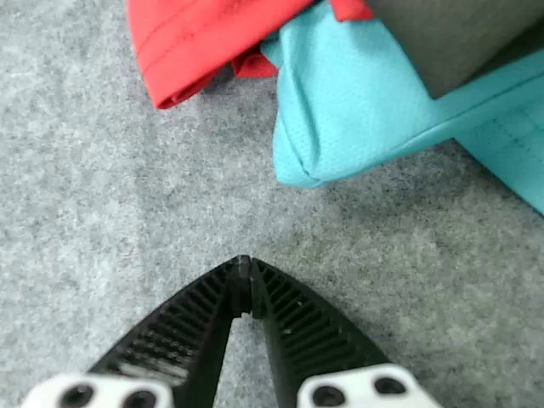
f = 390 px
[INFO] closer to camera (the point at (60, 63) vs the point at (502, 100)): point at (502, 100)
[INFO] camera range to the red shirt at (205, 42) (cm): 10.5
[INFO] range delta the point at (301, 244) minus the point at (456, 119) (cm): 4.3
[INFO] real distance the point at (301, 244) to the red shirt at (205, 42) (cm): 7.0
